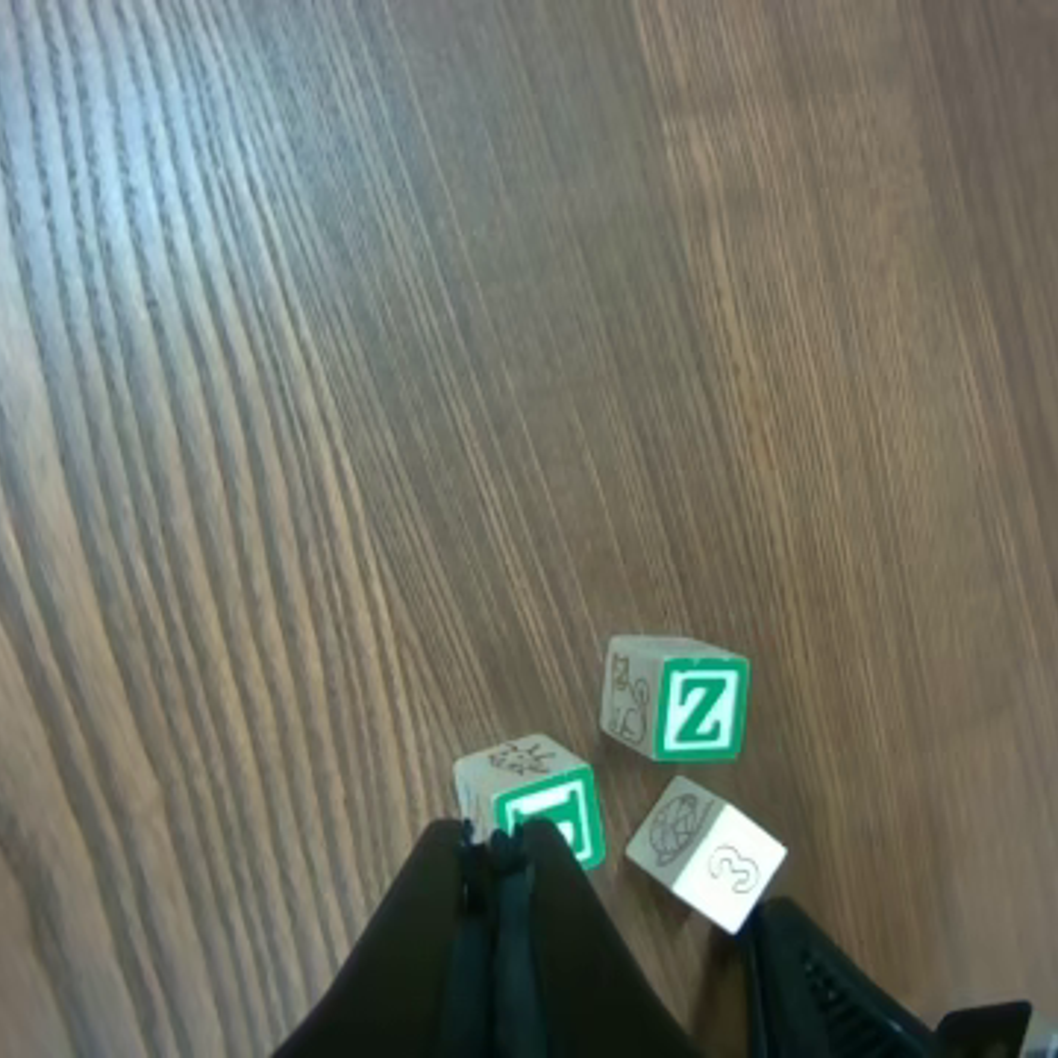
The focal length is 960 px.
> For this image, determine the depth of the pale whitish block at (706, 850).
273 millimetres
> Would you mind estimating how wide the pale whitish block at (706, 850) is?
38 millimetres
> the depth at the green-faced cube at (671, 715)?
264 millimetres
